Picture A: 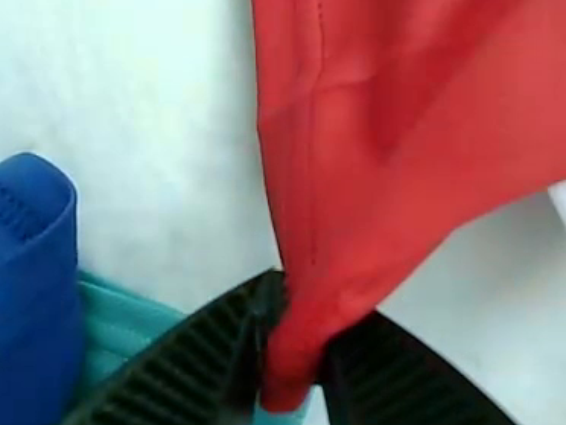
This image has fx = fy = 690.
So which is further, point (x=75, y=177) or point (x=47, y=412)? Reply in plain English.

From the camera's viewpoint, the farther of point (x=75, y=177) and point (x=47, y=412) is point (x=75, y=177).

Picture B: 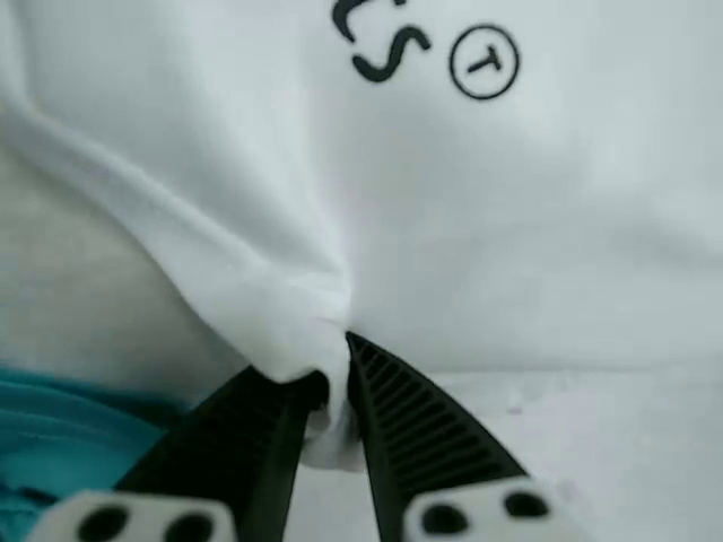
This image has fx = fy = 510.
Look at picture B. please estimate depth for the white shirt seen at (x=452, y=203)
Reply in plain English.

Relative to the camera, the white shirt seen at (x=452, y=203) sits at a depth of 13.4 centimeters.

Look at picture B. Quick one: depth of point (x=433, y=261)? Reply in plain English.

Looking through the camera, point (x=433, y=261) is about 14.0 centimeters away.

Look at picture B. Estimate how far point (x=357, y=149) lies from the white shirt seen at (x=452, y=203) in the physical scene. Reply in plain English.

Going straight from the white shirt seen at (x=452, y=203) to point (x=357, y=149) covers 2.8 centimeters.

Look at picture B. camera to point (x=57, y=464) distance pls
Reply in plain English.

Point (x=57, y=464) sits 13.0 centimeters from the camera.

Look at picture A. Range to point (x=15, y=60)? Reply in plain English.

Point (x=15, y=60) sits 20.4 centimeters from the camera.

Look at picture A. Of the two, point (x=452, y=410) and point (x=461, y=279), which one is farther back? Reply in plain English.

For point (x=452, y=410) versus point (x=461, y=279), the deeper object is point (x=461, y=279).

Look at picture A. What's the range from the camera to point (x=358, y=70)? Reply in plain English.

From the lens, point (x=358, y=70) is about 14.9 centimeters away.

